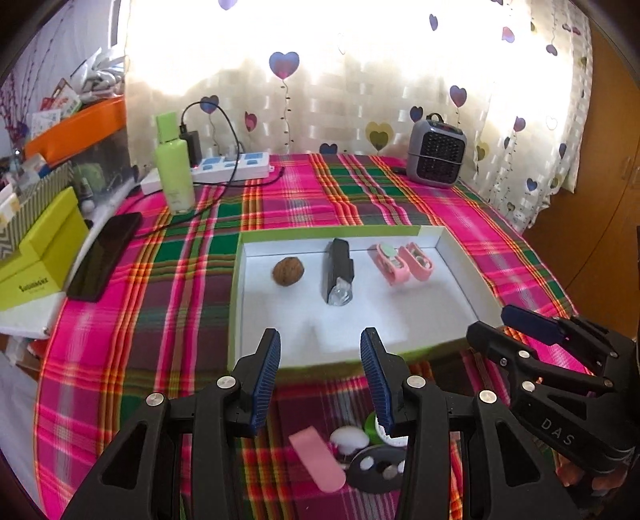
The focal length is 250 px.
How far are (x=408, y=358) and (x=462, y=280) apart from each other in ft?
0.45

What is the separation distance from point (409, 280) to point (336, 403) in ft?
0.50

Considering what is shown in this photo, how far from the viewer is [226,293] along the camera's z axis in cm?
22.9

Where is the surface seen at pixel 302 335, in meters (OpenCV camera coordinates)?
(-0.015, 0.053, 0.205)

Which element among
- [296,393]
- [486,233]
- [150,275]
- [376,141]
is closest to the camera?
[296,393]

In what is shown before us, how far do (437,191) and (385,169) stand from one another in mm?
122

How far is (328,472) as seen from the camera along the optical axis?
113mm

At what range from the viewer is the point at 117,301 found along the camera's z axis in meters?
0.21

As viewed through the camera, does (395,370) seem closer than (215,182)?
Yes

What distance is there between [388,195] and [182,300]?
0.35 metres

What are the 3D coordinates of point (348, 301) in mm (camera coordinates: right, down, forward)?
(27, 27, 224)

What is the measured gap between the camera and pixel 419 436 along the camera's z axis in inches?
2.05

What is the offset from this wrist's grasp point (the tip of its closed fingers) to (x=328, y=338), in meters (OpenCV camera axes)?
(0.008, 0.022, 0.074)

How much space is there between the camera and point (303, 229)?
24.9 cm

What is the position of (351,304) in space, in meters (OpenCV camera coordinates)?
(0.030, 0.031, 0.230)

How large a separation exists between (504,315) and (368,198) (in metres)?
0.27

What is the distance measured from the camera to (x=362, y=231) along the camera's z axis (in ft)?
0.86

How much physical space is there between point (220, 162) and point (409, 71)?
482 mm

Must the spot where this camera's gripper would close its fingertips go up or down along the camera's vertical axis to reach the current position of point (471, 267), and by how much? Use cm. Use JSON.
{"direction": "up", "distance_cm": 4.0}

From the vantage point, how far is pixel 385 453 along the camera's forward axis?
121 millimetres

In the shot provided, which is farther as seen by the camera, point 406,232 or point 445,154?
point 445,154

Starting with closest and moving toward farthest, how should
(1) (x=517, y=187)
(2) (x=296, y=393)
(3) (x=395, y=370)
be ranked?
(3) (x=395, y=370)
(2) (x=296, y=393)
(1) (x=517, y=187)

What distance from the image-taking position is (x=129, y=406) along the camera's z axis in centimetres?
13.7

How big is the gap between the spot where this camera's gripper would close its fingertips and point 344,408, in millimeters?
77

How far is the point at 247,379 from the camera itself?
0.08 meters

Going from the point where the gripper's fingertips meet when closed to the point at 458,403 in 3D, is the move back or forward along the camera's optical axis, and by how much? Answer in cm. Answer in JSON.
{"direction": "back", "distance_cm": 6.4}
